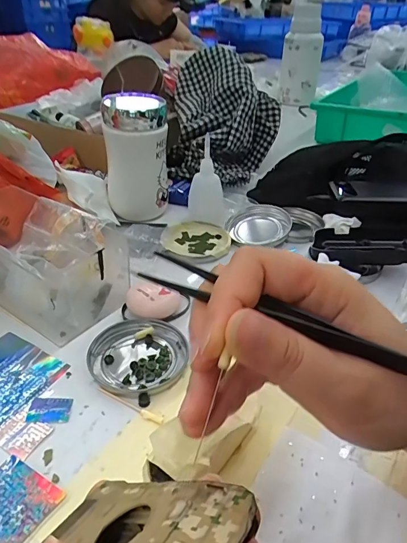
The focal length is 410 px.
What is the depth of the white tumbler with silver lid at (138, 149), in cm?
51.1
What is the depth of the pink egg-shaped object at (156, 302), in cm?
37.7
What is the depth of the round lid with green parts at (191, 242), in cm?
48.3
